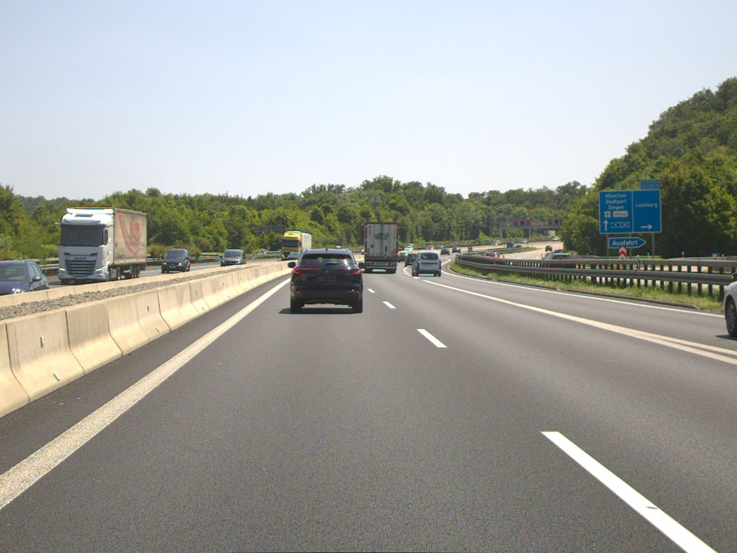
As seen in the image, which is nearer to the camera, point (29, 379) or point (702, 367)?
point (29, 379)

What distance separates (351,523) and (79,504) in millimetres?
1675

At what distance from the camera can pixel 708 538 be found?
8.68 m

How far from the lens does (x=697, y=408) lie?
15.8 meters

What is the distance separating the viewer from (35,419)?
14.4 metres

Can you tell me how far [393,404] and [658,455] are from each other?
430 cm

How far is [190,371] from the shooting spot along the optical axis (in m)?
20.1

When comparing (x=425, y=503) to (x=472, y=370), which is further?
(x=472, y=370)

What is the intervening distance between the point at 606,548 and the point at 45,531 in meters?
3.05

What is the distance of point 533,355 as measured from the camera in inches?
934

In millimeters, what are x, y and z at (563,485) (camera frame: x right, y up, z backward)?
(1301, -1392, -10581)

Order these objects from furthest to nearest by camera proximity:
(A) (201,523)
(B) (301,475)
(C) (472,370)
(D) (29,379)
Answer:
(C) (472,370) → (D) (29,379) → (B) (301,475) → (A) (201,523)

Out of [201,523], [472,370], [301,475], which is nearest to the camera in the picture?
[201,523]

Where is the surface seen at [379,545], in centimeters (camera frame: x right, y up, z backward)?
(6, -140, -827)

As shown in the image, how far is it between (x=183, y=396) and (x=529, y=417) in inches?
150

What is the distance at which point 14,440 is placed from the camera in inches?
503

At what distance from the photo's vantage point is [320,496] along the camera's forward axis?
10062 millimetres

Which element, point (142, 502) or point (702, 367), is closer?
point (142, 502)

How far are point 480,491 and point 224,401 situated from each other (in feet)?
20.9

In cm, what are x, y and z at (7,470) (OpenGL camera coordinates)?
(-256, -136, -1114)

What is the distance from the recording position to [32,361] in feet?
52.7

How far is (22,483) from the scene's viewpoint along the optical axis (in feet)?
34.4

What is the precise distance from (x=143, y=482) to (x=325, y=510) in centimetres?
178
